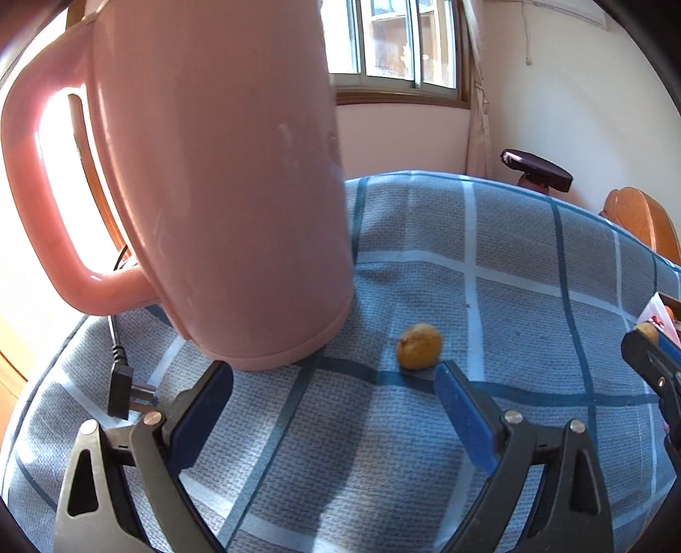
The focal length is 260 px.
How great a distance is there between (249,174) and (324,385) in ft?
0.383

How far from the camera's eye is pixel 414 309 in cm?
18.0

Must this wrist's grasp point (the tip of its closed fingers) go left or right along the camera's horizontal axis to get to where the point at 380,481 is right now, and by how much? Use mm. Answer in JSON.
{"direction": "right", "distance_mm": 22}

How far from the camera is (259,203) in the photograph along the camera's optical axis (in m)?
0.101

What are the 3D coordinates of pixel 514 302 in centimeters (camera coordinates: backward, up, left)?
(-17.2, -0.9, -14.6)

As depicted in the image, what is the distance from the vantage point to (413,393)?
0.430ft

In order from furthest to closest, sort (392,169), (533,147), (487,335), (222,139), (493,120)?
(493,120)
(533,147)
(392,169)
(487,335)
(222,139)

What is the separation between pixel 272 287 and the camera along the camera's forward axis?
125 millimetres

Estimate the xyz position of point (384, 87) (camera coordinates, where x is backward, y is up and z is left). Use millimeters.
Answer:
(-1026, 1057, -268)

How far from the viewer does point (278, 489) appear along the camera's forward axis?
98mm

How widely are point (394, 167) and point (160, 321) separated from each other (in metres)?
1.416

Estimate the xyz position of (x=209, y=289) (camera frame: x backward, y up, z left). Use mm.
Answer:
(-115, 1, 59)

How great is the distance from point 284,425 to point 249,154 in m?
0.131

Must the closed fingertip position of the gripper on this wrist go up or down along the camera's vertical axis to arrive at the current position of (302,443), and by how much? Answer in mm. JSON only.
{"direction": "down", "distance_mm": 44}

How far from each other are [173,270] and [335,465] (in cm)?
12.3

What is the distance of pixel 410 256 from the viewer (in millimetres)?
203

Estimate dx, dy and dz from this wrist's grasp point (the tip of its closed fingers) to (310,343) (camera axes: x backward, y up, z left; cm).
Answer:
(-2.5, 0.3, 1.3)

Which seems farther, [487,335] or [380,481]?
[487,335]

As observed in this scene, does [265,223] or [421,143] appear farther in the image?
[421,143]

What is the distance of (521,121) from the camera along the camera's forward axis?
1.415m

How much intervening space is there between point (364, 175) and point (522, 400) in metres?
1.246

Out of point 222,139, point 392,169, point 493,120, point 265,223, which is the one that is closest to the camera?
point 222,139

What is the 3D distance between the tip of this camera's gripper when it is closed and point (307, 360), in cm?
3.3

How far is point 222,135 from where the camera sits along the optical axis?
0.076 m

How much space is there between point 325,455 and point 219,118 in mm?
154

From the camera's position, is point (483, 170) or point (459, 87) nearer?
point (459, 87)

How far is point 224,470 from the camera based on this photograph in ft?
0.342
